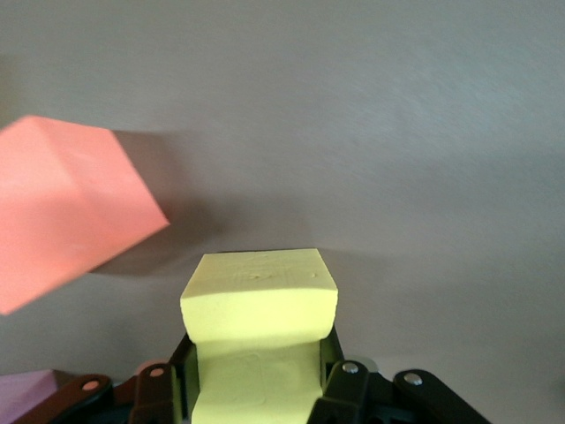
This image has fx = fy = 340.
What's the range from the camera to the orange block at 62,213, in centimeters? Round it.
14 centimeters, roughly.
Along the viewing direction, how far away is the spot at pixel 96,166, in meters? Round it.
About 0.16 meters.
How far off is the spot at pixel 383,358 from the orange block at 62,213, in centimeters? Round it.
~18 centimeters
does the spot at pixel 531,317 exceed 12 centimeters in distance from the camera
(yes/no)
yes
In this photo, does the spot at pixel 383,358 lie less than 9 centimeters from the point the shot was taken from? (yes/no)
no
